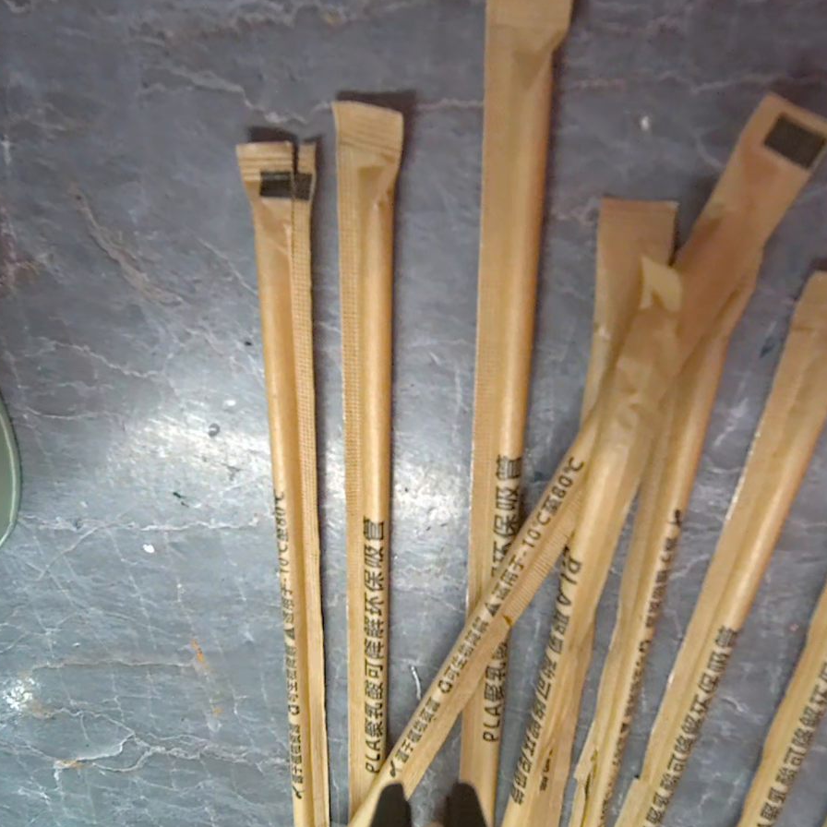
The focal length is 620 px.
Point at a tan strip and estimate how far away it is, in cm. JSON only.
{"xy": [368, 127], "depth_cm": 12.2}
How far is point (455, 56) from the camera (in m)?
0.118
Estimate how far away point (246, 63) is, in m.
0.122
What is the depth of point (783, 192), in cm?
11.3
